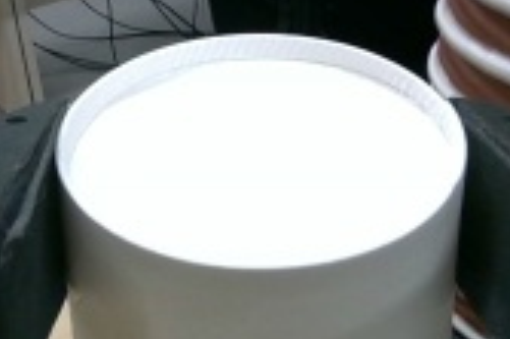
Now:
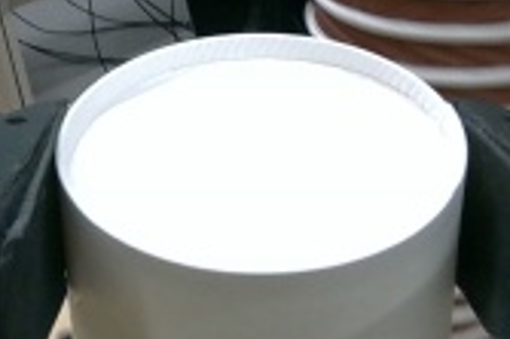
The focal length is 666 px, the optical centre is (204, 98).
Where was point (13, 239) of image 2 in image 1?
on the gripper
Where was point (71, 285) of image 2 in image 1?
on the gripper
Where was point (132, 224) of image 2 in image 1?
on the gripper
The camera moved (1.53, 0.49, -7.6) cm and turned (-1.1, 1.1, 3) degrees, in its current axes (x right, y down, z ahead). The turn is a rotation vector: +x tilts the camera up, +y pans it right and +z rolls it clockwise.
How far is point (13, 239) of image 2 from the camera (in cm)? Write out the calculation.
In image 1: it moves with the camera, so can't triangulate
Depth ≈ 7.2 cm
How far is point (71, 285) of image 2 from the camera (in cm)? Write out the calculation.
In image 1: it moves with the camera, so can't triangulate
Depth ≈ 8.8 cm
